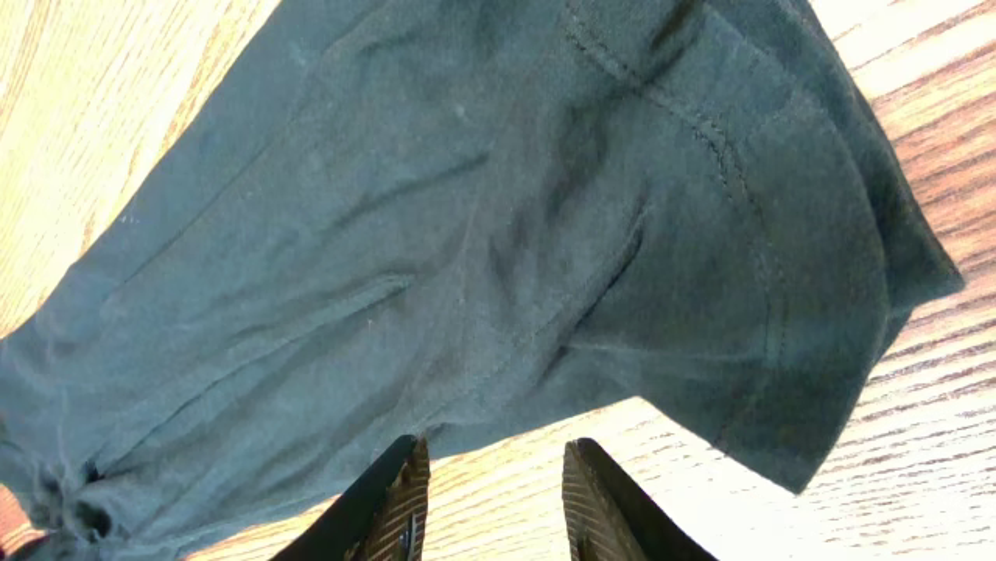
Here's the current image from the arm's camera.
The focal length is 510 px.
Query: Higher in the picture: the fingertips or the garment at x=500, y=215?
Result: The garment at x=500, y=215.
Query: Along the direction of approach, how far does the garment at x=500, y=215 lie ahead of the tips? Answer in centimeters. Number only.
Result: 7.3
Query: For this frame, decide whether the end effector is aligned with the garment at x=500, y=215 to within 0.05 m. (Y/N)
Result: Y.
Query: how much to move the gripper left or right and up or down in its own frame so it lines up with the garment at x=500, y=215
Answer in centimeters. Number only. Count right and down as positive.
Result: (0.2, -2.5)
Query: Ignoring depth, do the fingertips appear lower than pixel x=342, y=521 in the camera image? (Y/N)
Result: N.
